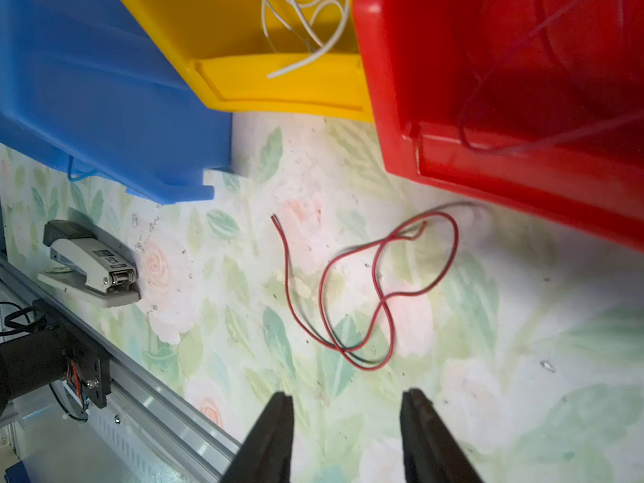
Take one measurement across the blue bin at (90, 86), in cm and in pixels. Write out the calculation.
True size ≈ 6.3 cm
Edges: (17, 121), (144, 32)
Size in pixels = √((144 − 17)² + (121 − 32)²) = 155 px
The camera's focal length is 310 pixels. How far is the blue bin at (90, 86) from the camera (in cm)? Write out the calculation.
Depth = focal length × true size / size in pixels = 310 × 6.3 / 155 = 12.6 cm
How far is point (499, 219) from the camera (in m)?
0.14
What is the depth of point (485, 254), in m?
0.14
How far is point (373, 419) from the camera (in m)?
0.18
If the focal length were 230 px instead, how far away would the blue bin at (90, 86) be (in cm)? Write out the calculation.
Depth = focal length × true size / size in pixels = 230 × 6.3 / 155 = 9.3 cm
